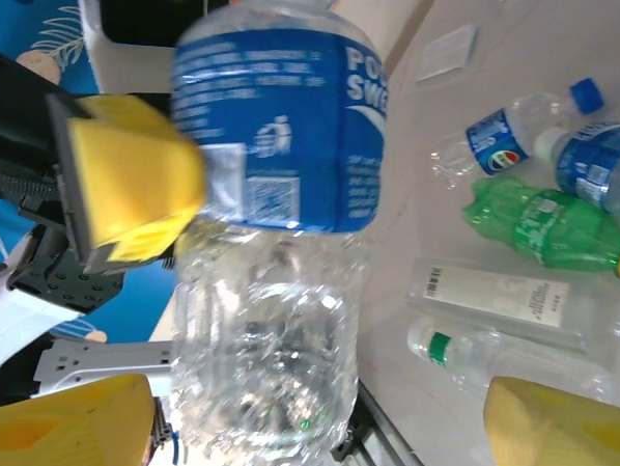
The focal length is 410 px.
Prompt: If this image were rotated 180 degrees, which side of the gripper would the green label at (x=548, y=204) be on, left or right?
Response: left

Prompt: If someone looks at this photo as it is, which side, right or left, should they search for the green cap at (x=438, y=343)?
Response: right

Prompt: If the picture were mirrored horizontally, on which side of the green label at (x=548, y=204) would the green cap at (x=438, y=343) show up, left or right?
Response: right

Prompt: If a gradient fades the image to black at its top edge, which of the green label at (x=548, y=204) or the green cap at (x=438, y=343) would be dimmed more?
Response: the green label

